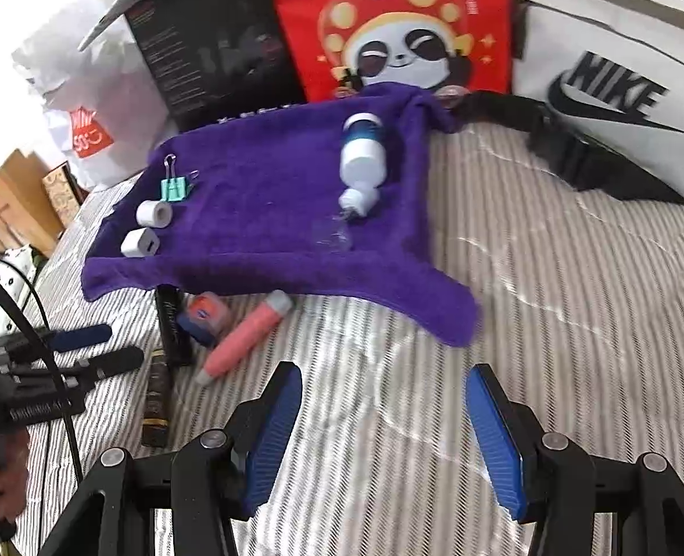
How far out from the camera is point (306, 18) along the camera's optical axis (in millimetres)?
292

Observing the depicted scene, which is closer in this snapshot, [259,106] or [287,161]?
[287,161]

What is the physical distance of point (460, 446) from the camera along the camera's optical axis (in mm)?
166

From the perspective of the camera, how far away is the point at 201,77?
37.9 centimetres

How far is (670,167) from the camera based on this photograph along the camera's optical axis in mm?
192

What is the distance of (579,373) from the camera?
16.6 cm

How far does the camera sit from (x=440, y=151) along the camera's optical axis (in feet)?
1.011

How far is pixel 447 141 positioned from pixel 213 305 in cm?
25.4

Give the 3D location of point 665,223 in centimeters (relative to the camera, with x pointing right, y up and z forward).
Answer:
(25.9, 4.6, 19.8)

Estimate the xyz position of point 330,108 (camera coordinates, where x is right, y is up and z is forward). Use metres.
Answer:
(-0.016, 0.174, 0.340)

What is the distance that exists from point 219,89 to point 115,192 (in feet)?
0.770

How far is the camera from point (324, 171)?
32.2 cm

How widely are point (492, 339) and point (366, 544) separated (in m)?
0.137

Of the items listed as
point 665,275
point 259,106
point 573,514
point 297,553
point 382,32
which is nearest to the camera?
point 573,514

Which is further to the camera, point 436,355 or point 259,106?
point 259,106

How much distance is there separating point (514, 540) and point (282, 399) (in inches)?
5.57

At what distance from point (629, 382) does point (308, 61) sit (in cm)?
40.4

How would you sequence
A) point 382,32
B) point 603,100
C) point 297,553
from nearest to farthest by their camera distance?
point 297,553 < point 603,100 < point 382,32

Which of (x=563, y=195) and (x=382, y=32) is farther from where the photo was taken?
(x=382, y=32)

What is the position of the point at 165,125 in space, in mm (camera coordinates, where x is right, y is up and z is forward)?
(-268, 222, 451)

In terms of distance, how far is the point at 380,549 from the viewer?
0.144 m

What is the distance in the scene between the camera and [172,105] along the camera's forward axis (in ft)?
1.369

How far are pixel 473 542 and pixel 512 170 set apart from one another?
280mm
